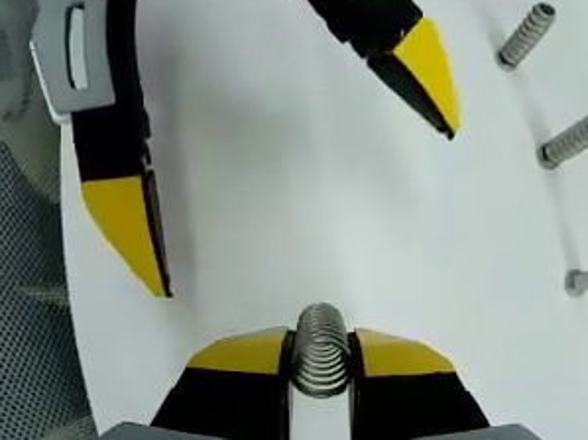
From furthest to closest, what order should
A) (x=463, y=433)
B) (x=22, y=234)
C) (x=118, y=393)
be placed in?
(x=22, y=234) > (x=118, y=393) > (x=463, y=433)

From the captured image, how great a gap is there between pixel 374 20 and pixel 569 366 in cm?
21.8

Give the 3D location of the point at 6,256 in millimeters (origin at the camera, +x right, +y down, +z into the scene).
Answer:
(-174, 30, 210)

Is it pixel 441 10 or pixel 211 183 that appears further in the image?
pixel 441 10

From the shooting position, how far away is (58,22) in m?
0.101

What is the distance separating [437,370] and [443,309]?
125mm

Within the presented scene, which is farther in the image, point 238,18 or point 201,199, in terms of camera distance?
point 238,18

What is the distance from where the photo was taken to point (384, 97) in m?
0.225

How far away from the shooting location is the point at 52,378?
21.4cm

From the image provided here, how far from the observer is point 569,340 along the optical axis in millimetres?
199

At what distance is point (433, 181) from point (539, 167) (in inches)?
2.83

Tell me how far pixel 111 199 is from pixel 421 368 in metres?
0.101

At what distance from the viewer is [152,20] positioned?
0.772 ft

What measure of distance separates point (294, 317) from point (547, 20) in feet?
0.684

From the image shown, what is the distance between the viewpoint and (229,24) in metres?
0.234

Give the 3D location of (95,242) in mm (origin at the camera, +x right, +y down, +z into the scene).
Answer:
(-108, 16, 210)

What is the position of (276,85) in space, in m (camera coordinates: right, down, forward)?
(-0.010, -0.076, 0.226)

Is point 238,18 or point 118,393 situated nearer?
point 118,393

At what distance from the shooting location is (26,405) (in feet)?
0.627

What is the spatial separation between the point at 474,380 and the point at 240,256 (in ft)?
0.460

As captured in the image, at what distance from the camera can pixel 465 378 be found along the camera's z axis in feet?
0.648

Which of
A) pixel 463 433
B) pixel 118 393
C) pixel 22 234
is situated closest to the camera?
pixel 463 433

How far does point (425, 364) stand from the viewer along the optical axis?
91 mm
